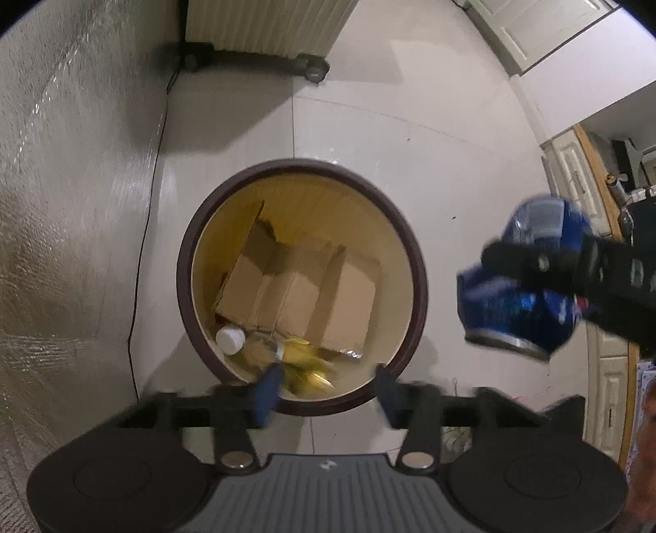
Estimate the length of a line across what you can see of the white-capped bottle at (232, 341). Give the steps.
Real size ~ 3.3 cm
Endpoints: (219, 329), (241, 349)
Apparent size = sqrt((241 - 219)**2 + (349 - 329)**2) = 30 px
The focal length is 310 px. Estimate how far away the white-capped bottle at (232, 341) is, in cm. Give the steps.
Depth = focal length * real size / apparent size = 310 * 3.3 / 30 = 34.1 cm
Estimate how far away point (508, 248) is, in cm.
12.1
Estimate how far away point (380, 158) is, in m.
0.656
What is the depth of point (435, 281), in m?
0.653
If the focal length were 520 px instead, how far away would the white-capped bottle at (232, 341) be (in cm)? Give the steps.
Depth = focal length * real size / apparent size = 520 * 3.3 / 30 = 57.2 cm
